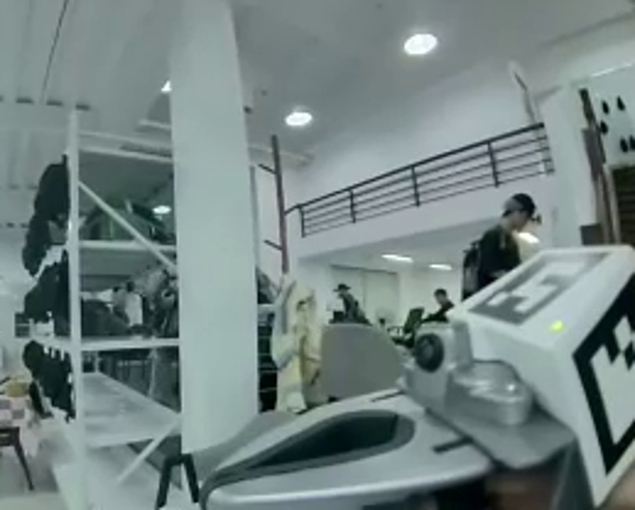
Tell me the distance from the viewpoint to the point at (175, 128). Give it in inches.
64.0 in.

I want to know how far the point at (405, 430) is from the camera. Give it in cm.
I'd say 15.4 cm.

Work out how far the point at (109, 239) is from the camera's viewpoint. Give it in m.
1.473 m.

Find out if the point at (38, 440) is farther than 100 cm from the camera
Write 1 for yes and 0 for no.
1

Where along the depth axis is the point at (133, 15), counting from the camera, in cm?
Roughly 198.0 cm from the viewpoint.

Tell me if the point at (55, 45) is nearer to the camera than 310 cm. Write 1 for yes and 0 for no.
1

